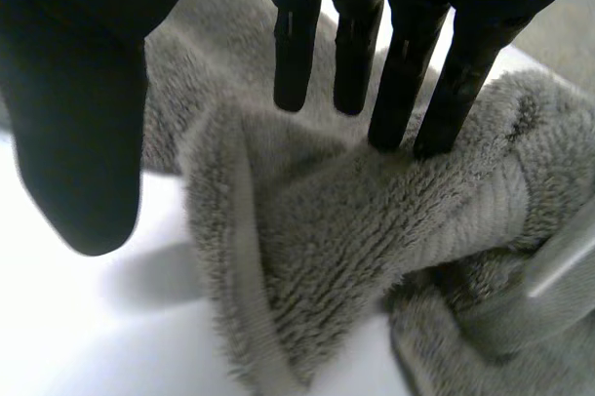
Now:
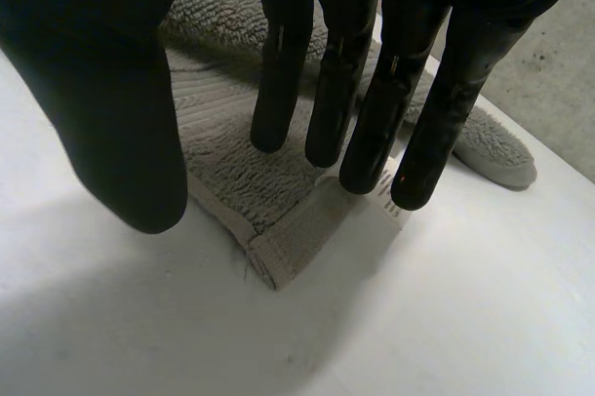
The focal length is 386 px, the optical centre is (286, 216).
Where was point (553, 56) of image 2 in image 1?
out of view
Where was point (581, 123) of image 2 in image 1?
out of view
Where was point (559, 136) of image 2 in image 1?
out of view
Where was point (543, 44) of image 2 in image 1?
out of view
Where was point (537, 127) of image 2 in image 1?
out of view
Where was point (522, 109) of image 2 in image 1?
out of view
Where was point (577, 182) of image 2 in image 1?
out of view
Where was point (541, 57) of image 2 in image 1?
out of view
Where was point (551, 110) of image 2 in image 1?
out of view
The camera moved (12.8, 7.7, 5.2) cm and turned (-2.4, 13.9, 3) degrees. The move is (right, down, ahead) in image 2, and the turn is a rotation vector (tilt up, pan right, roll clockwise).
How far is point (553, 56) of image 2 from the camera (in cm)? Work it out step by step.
In image 1: out of view, so can't triangulate
Estimated depth ≈ 48.9 cm
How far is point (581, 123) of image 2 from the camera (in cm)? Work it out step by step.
In image 1: out of view, so can't triangulate
Estimated depth ≈ 48.9 cm
